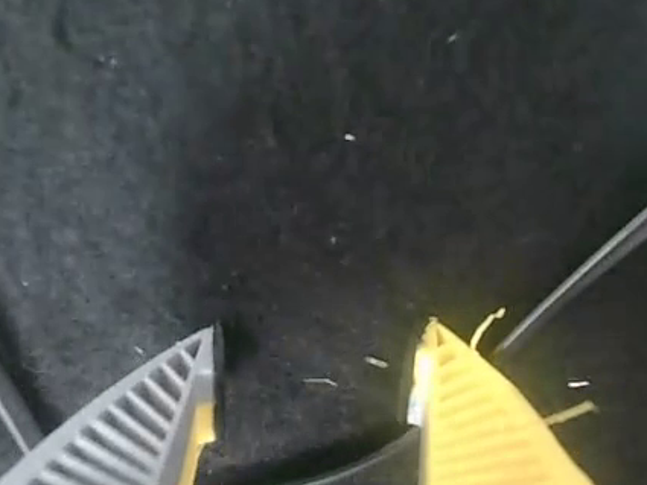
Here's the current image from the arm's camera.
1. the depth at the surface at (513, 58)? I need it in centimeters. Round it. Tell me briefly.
The camera sees the surface at (513, 58) at a depth of 11 cm.
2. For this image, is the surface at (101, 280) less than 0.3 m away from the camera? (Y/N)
Y
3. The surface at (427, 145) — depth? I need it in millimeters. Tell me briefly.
The surface at (427, 145) appears at a camera distance of 116 mm.
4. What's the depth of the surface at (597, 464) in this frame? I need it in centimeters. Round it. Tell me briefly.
The distance from the camera to the surface at (597, 464) is 14 cm.
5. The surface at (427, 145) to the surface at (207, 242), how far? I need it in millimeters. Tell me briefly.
The surface at (427, 145) and the surface at (207, 242) are 41 mm apart.
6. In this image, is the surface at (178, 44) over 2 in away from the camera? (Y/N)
Y
